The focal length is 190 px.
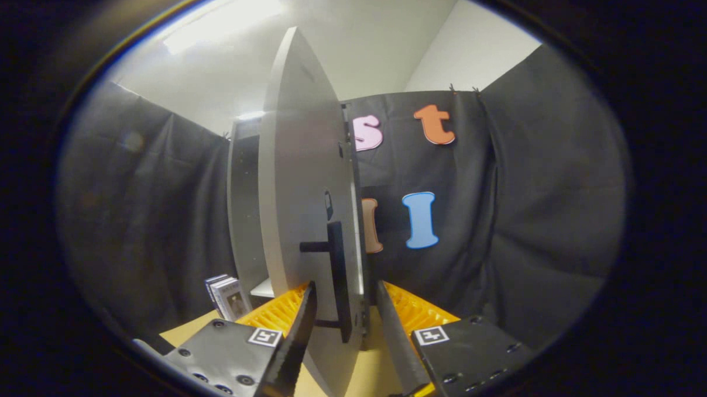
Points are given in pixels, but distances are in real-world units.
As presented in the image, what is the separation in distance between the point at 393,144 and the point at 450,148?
29.2 cm

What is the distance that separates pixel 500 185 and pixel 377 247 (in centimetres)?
70.6

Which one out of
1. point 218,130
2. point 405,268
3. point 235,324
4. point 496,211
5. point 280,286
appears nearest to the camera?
point 235,324

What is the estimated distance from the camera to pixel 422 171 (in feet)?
2.843

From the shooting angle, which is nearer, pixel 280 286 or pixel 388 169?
pixel 280 286

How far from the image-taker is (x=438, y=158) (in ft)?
2.770

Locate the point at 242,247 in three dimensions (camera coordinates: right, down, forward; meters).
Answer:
(-0.323, 0.160, 0.475)

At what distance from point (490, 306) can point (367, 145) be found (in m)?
1.199

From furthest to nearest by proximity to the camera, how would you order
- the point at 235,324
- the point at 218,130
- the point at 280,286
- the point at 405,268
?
the point at 218,130
the point at 405,268
the point at 280,286
the point at 235,324

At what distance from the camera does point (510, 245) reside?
0.618 meters

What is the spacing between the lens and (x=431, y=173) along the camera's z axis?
0.854 meters

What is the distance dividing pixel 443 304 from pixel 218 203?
57.48 inches

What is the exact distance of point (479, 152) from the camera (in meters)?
0.755

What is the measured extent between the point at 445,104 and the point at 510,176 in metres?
0.537

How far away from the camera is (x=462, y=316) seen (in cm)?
76.7

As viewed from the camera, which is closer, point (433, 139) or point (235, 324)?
point (235, 324)

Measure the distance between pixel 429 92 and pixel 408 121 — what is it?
27.3cm

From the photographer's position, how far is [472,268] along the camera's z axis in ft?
2.565

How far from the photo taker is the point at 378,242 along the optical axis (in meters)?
0.922

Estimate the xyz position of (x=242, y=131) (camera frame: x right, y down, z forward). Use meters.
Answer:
(-0.341, -0.241, 0.487)

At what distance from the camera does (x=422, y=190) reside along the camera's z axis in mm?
867

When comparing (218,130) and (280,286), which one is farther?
(218,130)

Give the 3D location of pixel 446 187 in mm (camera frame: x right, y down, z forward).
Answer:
(440, -65, 837)
